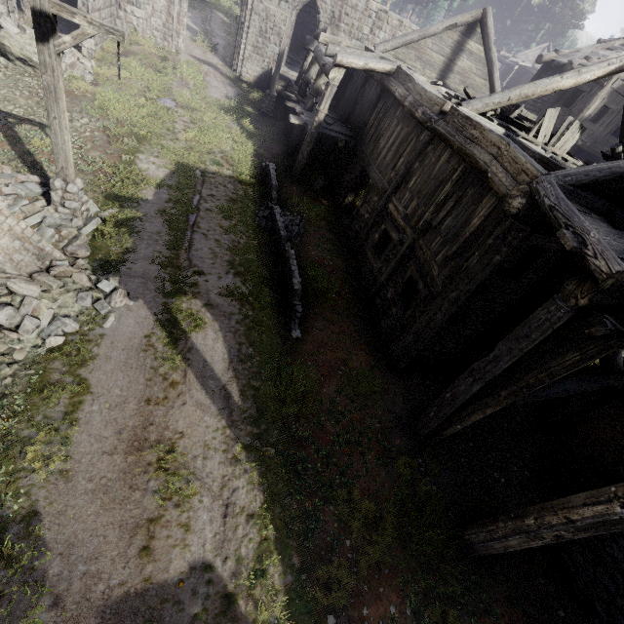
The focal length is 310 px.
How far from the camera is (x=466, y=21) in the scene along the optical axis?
49.2ft

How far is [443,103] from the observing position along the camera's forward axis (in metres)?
9.38

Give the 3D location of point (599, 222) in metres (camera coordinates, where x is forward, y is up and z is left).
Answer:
(6.43, 1.84, -5.92)

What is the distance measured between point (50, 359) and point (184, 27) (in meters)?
22.0

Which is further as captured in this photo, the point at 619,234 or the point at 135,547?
the point at 619,234

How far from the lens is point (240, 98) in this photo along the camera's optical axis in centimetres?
1825

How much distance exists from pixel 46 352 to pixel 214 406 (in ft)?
11.4

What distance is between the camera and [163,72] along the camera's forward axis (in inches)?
657

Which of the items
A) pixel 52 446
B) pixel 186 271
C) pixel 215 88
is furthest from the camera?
pixel 215 88

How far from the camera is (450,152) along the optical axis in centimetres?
870

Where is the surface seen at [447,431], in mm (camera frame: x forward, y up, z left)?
(7844, -3003, -3395)

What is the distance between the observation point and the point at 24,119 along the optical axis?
1045cm

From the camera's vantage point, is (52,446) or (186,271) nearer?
(52,446)

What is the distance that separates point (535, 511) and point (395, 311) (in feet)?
18.3

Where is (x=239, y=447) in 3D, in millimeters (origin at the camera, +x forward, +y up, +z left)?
(6324, -2737, 1472)

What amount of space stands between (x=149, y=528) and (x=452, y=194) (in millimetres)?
9836

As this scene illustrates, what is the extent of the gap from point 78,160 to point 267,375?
9.52 meters

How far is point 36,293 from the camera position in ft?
21.6

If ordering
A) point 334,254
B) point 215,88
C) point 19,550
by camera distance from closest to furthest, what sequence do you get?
point 19,550 → point 334,254 → point 215,88

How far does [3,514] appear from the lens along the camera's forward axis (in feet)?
15.2

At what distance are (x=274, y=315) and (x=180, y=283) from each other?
8.90ft

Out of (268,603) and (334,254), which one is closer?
(268,603)

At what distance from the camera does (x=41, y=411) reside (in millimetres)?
5547
